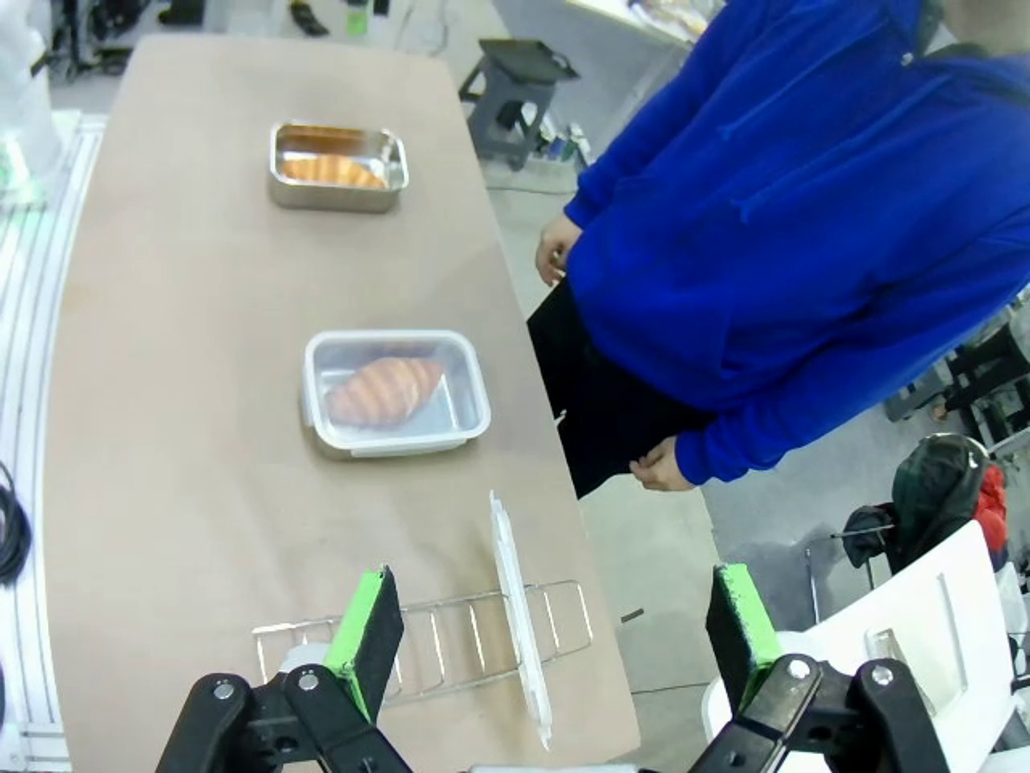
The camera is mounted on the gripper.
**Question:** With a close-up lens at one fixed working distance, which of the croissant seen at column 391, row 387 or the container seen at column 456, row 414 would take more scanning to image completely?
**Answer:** the container

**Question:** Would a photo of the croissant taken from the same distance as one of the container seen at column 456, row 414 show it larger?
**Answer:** no

